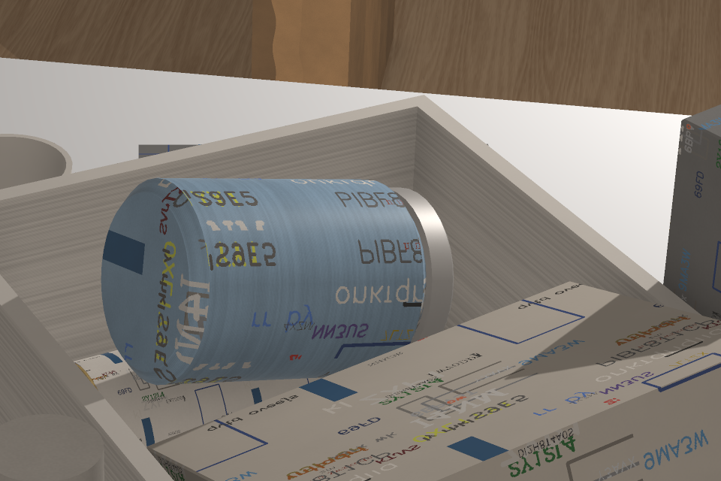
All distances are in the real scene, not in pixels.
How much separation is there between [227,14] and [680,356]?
7.782 feet

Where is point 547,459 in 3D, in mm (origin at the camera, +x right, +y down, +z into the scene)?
(68, 79, 922)

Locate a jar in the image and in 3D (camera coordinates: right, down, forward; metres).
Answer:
(270,276), at (-0.037, 0.015, 1.041)

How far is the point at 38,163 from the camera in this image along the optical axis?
4.177ft

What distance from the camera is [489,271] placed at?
120.3cm

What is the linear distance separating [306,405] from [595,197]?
42.8 cm

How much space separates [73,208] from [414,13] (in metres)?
2.192

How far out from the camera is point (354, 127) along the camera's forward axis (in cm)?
121.6

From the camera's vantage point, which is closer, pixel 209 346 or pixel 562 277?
pixel 209 346

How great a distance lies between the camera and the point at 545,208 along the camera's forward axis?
3.759 ft

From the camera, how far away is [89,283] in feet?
3.871

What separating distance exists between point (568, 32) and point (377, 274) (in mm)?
2250

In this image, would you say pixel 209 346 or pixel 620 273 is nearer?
pixel 209 346

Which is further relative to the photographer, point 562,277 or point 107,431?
point 562,277

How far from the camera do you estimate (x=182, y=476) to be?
98.6cm

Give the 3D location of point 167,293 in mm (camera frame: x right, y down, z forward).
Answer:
(-79, 22, 1040)

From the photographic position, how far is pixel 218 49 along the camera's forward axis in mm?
3207

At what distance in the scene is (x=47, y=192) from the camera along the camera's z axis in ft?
3.756
